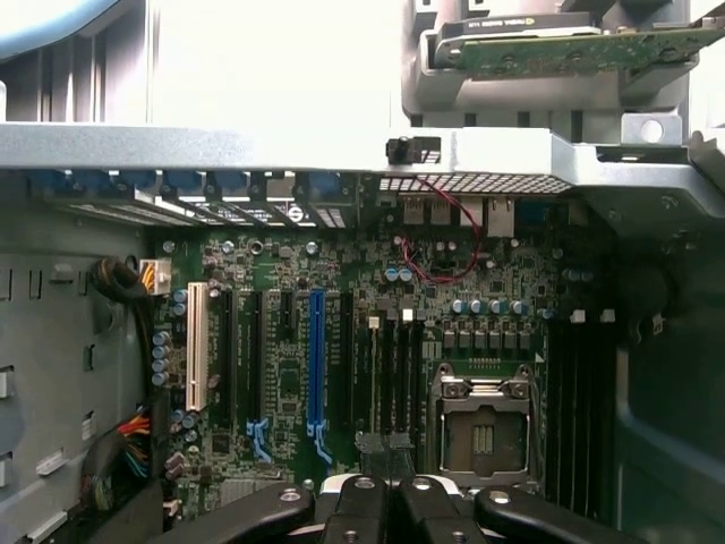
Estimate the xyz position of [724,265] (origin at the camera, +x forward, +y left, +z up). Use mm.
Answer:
(219, -180, 6)

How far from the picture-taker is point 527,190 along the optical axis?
0.271 meters

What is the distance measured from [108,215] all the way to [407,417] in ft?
0.742

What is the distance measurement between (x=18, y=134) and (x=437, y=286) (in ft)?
0.788

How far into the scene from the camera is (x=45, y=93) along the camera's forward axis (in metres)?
0.333

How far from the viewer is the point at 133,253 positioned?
297 millimetres

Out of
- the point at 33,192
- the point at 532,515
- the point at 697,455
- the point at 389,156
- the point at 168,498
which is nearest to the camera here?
the point at 532,515

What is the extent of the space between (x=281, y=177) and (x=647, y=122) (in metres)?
0.154

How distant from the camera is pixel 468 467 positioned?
30.7 centimetres

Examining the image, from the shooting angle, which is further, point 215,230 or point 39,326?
point 215,230

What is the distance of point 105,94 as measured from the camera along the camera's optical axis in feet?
1.085

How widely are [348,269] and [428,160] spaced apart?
158mm

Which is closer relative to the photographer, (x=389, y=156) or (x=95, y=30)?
(x=389, y=156)

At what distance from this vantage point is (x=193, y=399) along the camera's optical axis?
299 millimetres

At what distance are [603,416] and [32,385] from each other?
1.126 ft

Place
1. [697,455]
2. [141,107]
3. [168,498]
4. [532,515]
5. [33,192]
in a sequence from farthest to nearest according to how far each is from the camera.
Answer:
1. [141,107]
2. [168,498]
3. [697,455]
4. [33,192]
5. [532,515]

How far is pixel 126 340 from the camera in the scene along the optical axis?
0.294 meters

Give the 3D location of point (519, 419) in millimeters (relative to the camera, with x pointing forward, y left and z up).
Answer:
(308, -109, -99)

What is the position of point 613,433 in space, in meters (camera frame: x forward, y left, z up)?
(0.308, -0.176, -0.109)

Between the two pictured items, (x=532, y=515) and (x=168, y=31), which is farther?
(x=168, y=31)

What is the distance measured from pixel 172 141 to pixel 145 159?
0.012 metres

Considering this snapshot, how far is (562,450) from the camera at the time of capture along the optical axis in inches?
12.10

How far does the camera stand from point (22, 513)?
205 millimetres
